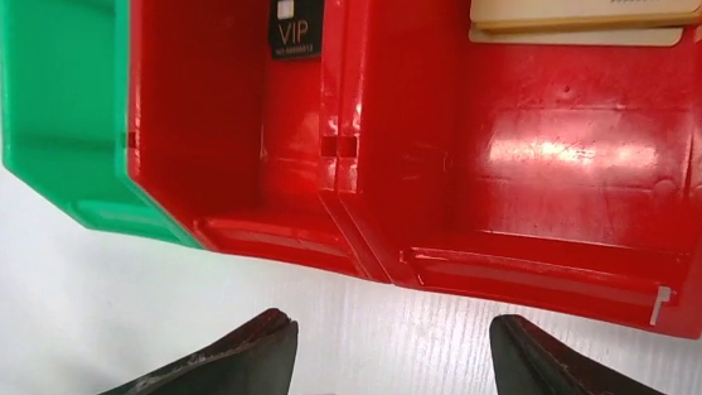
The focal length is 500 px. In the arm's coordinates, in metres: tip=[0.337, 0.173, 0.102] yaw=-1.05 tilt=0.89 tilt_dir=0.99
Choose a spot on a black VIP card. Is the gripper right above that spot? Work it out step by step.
Black VIP card: pixel (299, 10)
Going straight down, the gripper lands at: (463, 290)
Offset right in the image ≈ -0.105 m
Offset up in the image ≈ 0.136 m
Image right, in the arm's axes = (cos(yaw), sin(yaw)) = (cos(-1.05), sin(-1.05)) = (0.498, -0.867)
Image up, in the arm's axes = (-sin(yaw), cos(yaw)) = (0.867, 0.498)
Move = offset right × image right + offset up × image up = -0.105 × (0.498, -0.867) + 0.136 × (0.867, 0.498) = (0.066, 0.159) m
New position = tip + move = (0.337, 0.173) + (0.066, 0.159) = (0.403, 0.332) m
Distance to move = √(0.066² + 0.159²) = 0.172 m
Lined up (within 0.02 m)? 0.172 ≥ 0.02, so no
